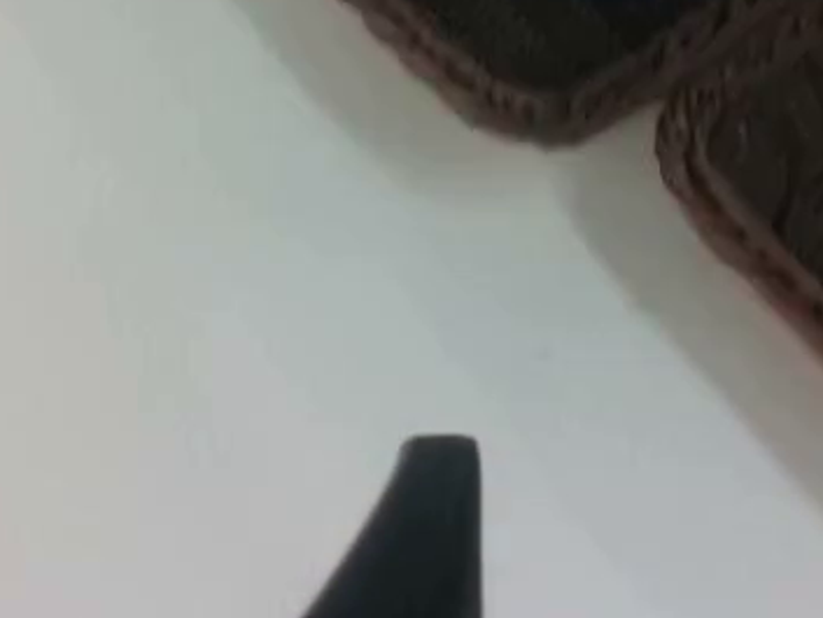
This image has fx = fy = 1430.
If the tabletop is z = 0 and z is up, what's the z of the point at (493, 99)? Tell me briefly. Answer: Measured up from the tabletop, the point at (493, 99) is at 7.4 cm.
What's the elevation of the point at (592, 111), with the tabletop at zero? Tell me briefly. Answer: Measured up from the tabletop, the point at (592, 111) is at 6.8 cm.
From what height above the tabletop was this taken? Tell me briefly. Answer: The camera is 44.6 cm above the tabletop.
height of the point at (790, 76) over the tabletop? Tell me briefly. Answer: The point at (790, 76) is 5.5 cm above the tabletop.
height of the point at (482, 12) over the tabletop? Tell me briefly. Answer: The point at (482, 12) is 1.6 cm above the tabletop.
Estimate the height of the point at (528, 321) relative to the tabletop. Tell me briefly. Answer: Relative to the tabletop, the height of the point at (528, 321) is 0.0 cm.
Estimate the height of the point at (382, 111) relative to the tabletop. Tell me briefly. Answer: Measured up from the tabletop, the point at (382, 111) is at 0.0 cm.
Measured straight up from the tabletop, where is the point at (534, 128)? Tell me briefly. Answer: The point at (534, 128) is 7.3 cm above the tabletop.
